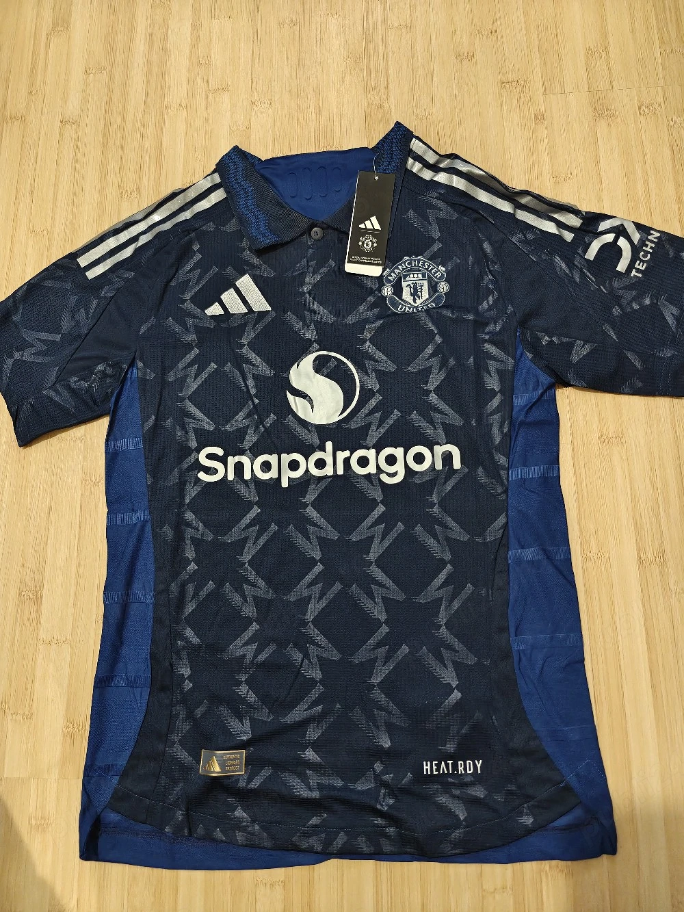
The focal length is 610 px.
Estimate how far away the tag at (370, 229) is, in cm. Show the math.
Opposite edges: (376, 173), (363, 275)
True size ≈ 11.1 cm
Apparent size = √((376 - 363)² + (275 - 173)²) = 103 px
Depth = focal length × true size / apparent size = 610 × 11.1 / 103 = 65.7 cm
